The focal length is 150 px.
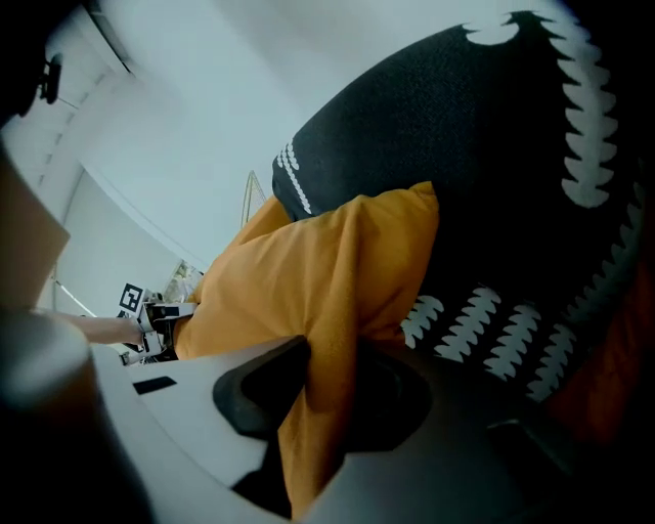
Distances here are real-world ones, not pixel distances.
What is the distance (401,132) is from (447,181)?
0.081 meters

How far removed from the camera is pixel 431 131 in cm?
12.0

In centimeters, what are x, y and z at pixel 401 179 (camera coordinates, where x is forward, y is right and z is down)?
(19.1, 10.7, -10.7)

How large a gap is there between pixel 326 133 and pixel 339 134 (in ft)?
0.111

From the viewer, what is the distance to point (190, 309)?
0.805ft

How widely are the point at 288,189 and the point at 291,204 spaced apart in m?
0.083

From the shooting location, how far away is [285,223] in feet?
2.356

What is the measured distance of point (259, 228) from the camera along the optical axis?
675 mm

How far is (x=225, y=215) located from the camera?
1272 mm

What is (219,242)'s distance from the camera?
1334 mm

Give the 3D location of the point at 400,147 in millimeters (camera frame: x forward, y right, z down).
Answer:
(163, 96, -138)

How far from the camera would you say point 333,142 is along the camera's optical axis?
242mm

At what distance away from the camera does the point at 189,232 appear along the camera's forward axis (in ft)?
3.871

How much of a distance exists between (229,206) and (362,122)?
4.757 ft

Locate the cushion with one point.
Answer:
[329,277]

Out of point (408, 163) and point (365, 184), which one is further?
point (365, 184)

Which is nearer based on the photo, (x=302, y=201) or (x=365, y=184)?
(x=365, y=184)
